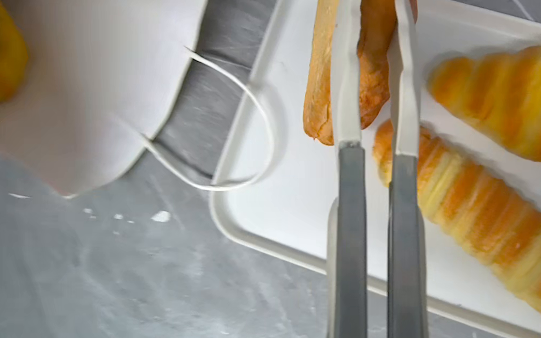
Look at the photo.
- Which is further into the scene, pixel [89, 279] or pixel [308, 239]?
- pixel [89, 279]
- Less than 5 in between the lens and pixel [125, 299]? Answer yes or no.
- no
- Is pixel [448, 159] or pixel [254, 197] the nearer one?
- pixel [448, 159]
